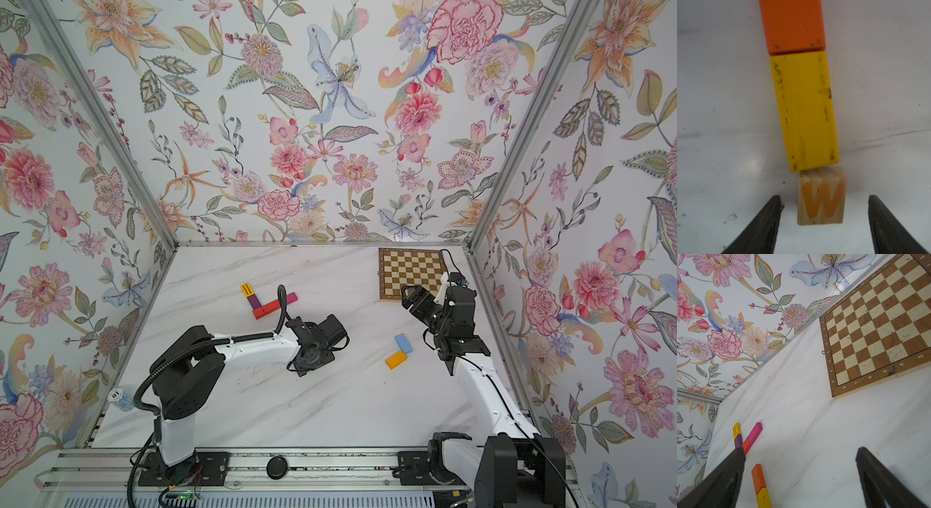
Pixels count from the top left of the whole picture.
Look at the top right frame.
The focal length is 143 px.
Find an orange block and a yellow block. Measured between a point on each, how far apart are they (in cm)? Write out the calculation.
Orange block: at (792, 26), depth ~ 6.6 cm
Yellow block: at (805, 109), depth ~ 7.3 cm
Offset in the image plane ~ 3.6 cm
Depth offset = 7.3 - 6.6 = 0.7 cm
Total distance = sqrt(offset in the image plane**2 + depth offset**2) = sqrt(3.6**2 + 0.7**2) = 3.7 cm
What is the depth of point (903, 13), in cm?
8.7
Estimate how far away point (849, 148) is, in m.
0.097
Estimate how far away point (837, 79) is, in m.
0.088
